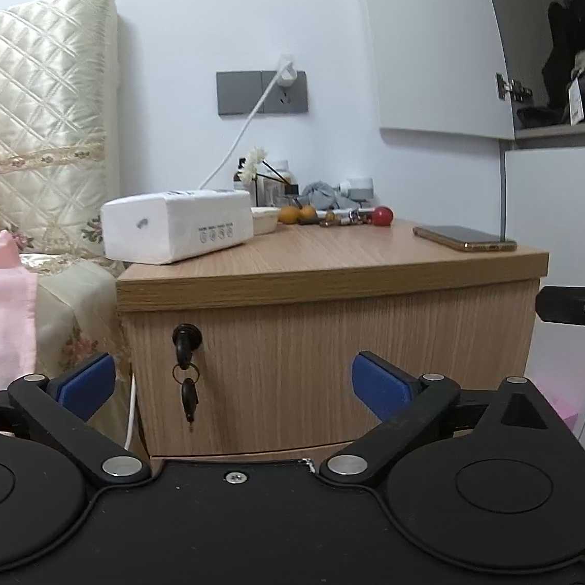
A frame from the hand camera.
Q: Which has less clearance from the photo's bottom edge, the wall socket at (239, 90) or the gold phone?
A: the gold phone
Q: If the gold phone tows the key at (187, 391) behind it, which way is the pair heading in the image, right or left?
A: right
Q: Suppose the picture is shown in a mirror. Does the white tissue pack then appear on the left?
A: no
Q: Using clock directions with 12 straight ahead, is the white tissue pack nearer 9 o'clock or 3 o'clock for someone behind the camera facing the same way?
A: 9 o'clock
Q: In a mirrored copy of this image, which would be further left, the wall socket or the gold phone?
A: the gold phone
